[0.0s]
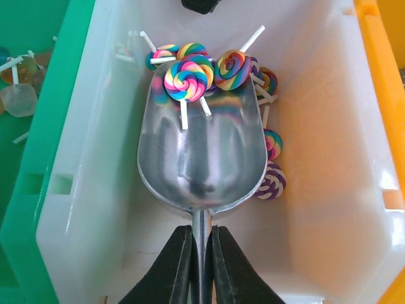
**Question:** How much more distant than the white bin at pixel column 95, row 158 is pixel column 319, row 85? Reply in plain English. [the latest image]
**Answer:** The difference in camera distance, pixel column 319, row 85 minus the white bin at pixel column 95, row 158, is 3.2 centimetres.

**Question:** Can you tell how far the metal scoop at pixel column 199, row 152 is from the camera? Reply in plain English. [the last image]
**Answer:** The z-distance from the camera to the metal scoop at pixel column 199, row 152 is 11.7 centimetres.

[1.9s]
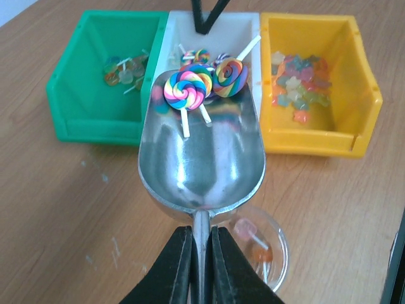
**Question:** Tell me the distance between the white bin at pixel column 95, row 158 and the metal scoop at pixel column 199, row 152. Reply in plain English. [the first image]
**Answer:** A straight line from the white bin at pixel column 95, row 158 to the metal scoop at pixel column 199, row 152 would be 4.6 centimetres long.

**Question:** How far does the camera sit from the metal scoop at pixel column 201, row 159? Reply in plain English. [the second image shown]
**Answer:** The metal scoop at pixel column 201, row 159 appears at a camera distance of 12.5 centimetres.

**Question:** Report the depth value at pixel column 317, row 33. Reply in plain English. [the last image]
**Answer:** Pixel column 317, row 33 sits 32.8 centimetres from the camera.

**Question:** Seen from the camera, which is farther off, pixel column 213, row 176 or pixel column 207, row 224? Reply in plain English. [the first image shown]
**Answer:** From the camera's viewpoint, the farther of pixel column 213, row 176 and pixel column 207, row 224 is pixel column 213, row 176.

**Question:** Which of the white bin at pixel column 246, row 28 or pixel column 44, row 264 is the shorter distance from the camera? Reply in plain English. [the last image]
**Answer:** In the depth comparison of the white bin at pixel column 246, row 28 and pixel column 44, row 264, the closer one is pixel column 44, row 264.

